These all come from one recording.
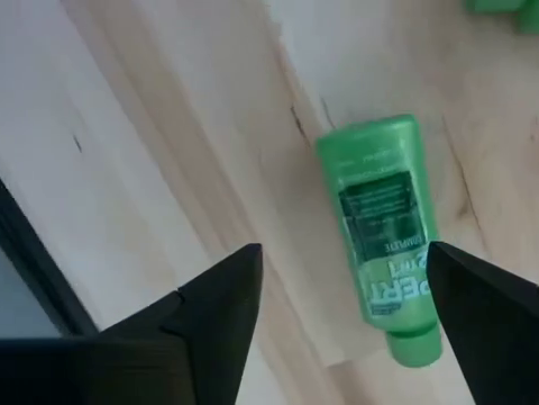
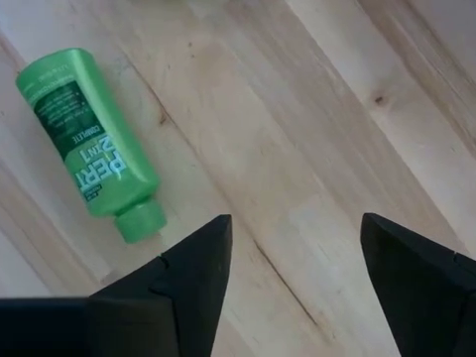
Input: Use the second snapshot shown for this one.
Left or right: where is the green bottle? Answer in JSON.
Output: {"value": "left"}
